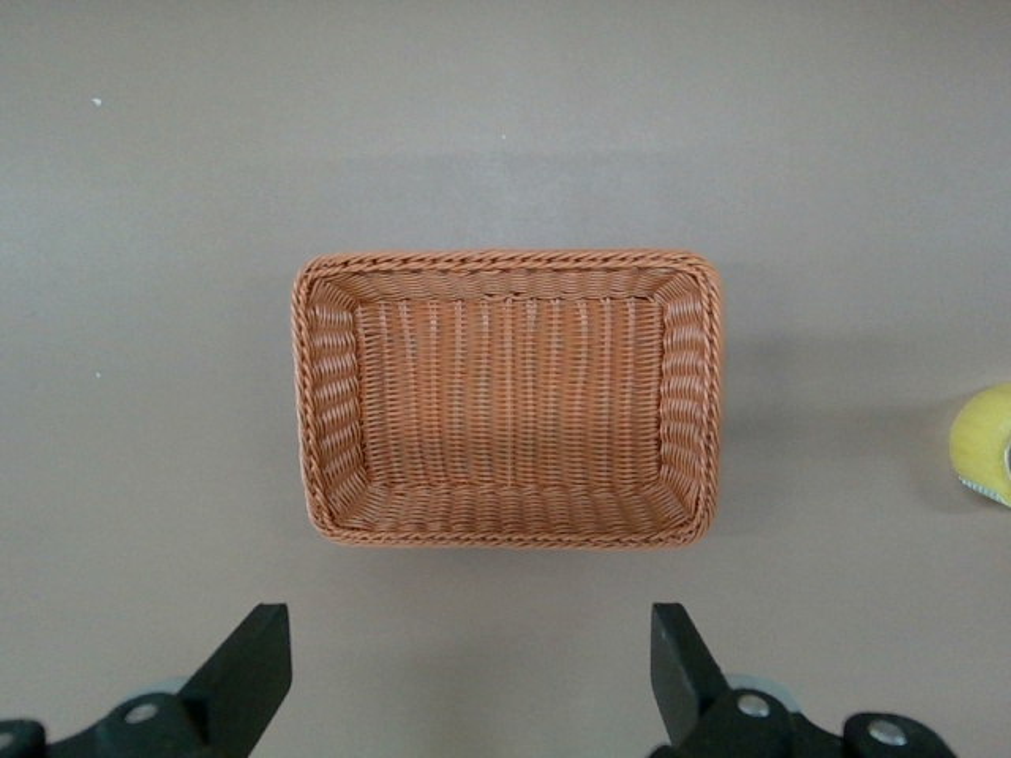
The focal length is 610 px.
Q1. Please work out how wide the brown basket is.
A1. about 344 millimetres

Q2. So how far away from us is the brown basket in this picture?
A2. about 558 millimetres

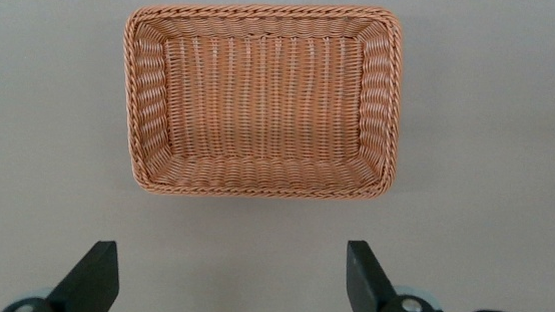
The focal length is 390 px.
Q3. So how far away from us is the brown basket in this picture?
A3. about 549 millimetres

